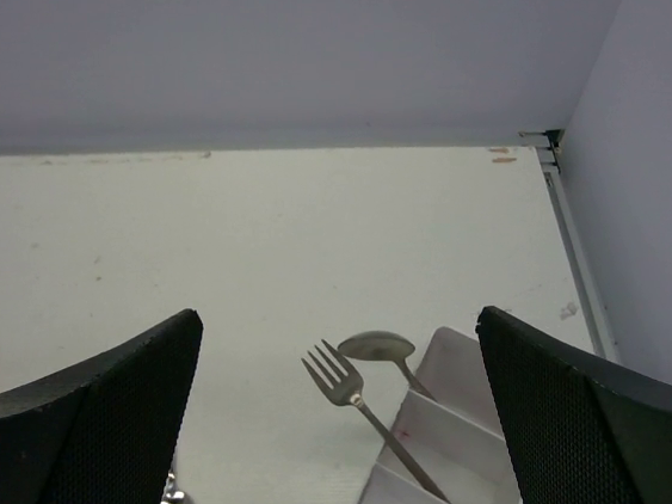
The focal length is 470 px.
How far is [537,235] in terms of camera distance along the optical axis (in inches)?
20.95

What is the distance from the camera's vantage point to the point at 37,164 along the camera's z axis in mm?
659

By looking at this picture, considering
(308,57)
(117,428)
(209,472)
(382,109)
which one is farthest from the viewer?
(382,109)

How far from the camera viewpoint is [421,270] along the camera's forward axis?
0.52 metres

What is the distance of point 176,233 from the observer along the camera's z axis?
57.0cm

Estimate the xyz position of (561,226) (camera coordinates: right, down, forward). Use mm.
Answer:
(268, -30, 549)

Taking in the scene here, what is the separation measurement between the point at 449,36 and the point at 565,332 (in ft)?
1.16

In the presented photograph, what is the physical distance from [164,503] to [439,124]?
21.39 inches

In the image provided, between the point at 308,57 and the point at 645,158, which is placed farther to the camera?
the point at 308,57

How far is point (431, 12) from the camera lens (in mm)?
520

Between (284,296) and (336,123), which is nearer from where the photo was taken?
(284,296)

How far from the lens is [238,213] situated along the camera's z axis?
0.58m

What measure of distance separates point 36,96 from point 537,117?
684 mm

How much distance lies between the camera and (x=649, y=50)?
44.9cm

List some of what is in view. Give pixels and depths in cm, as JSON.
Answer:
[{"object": "fork", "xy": [353, 399], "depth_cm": 31.6}, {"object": "boxed spoon", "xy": [374, 345], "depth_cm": 30.1}]

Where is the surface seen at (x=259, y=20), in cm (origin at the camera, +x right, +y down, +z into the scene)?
(-8.8, -26.6, 53.9)

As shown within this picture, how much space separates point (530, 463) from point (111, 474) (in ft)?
0.30

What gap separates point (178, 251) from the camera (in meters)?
0.55
